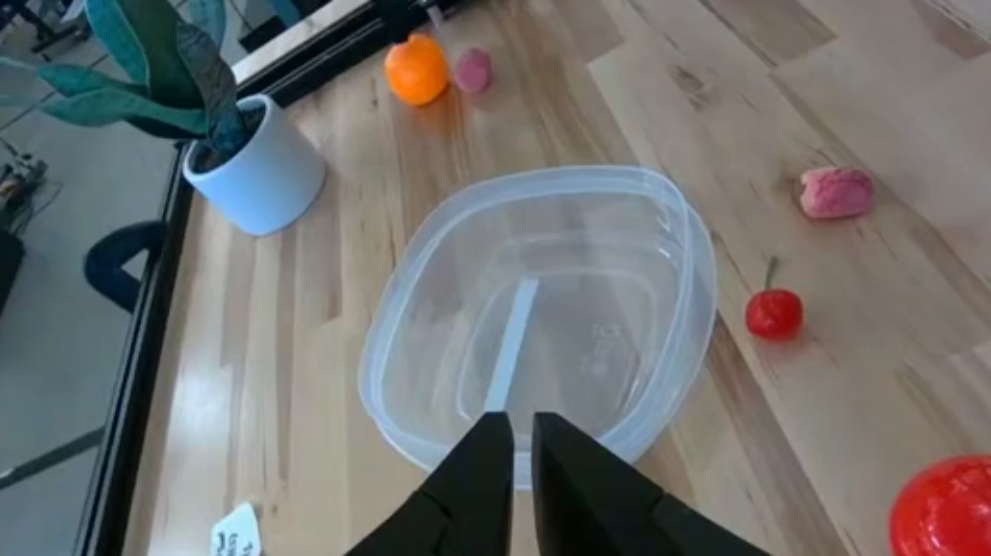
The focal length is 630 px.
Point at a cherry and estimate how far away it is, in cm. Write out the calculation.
Position in the image: (774, 314)
Endpoints: (756, 292), (803, 318)
Size in pixels = √((803 − 756)² + (318 − 292)²) = 54 px
True size ≈ 2.2 cm
Depth = focal length × true size ÷ size in pixels = 630 × 2.2 ÷ 54 = 25.7 cm
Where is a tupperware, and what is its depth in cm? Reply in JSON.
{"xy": [539, 314], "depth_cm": 34.7}
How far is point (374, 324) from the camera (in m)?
0.41
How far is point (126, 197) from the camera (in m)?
3.08
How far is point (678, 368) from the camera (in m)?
0.29
